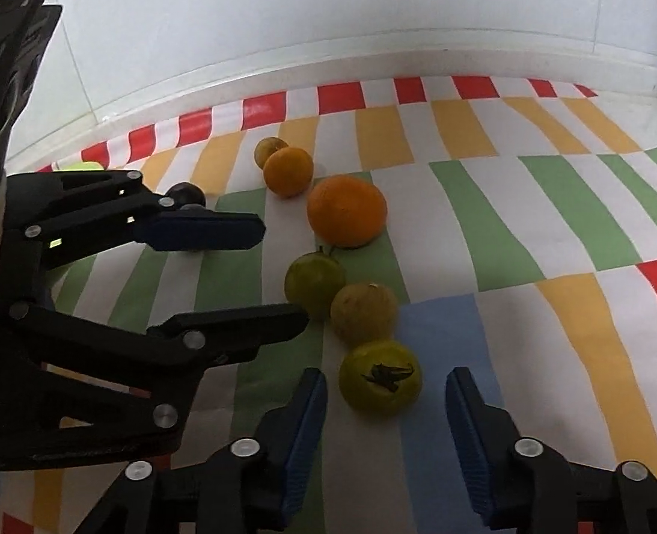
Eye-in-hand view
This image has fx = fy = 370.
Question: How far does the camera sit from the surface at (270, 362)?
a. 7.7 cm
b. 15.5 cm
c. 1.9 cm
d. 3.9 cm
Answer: b

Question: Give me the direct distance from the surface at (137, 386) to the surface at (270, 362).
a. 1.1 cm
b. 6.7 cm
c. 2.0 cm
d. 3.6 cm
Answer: b

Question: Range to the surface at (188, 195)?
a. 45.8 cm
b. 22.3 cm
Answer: b

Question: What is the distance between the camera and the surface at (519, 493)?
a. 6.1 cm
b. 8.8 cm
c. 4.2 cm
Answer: a

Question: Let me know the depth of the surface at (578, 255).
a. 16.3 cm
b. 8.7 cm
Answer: a

